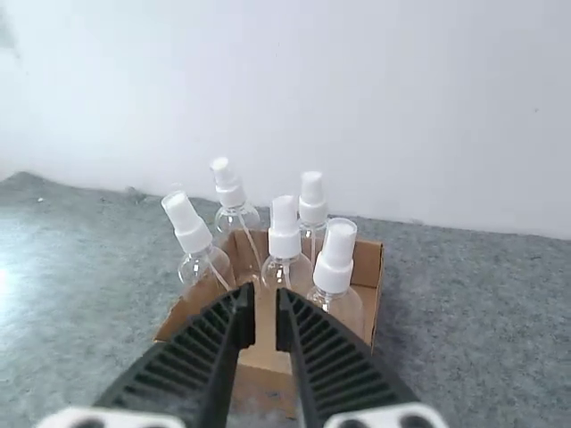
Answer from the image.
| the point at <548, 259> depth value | 48.2 cm |
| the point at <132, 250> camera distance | 54.3 cm |
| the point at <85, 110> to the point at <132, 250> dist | 25.7 cm |
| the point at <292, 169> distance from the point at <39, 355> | 37.2 cm |
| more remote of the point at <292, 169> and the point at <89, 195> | The point at <89, 195> |
